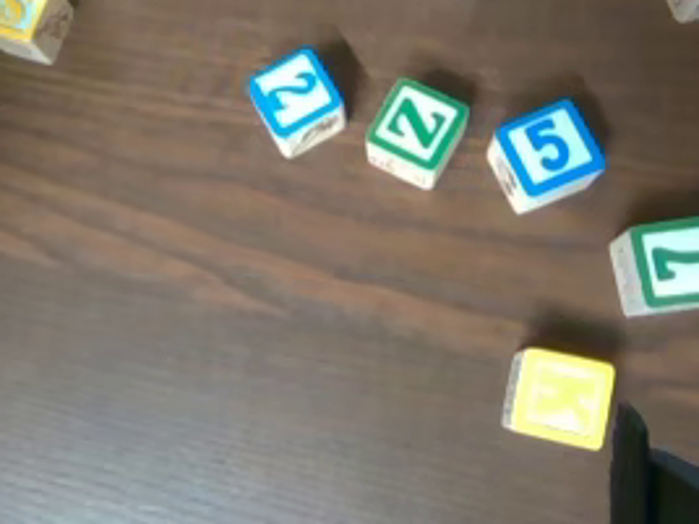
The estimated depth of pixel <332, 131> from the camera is 0.36 metres.
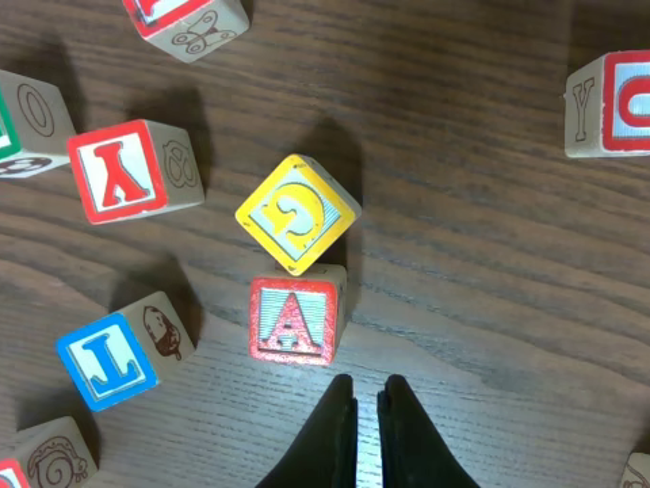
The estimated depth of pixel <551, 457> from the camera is 0.18 metres.
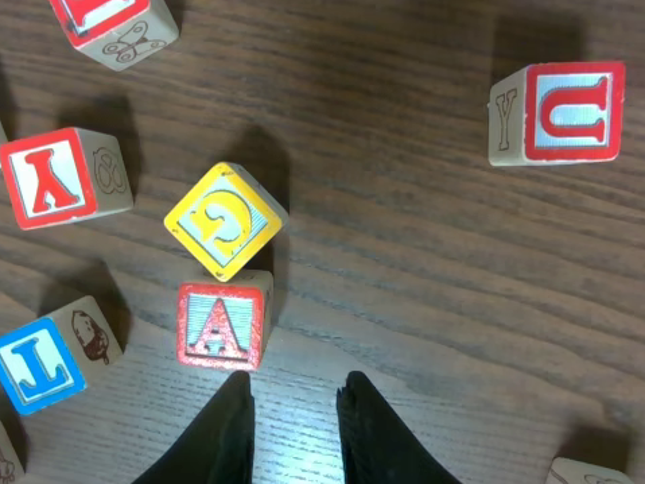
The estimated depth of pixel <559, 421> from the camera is 0.19 metres.
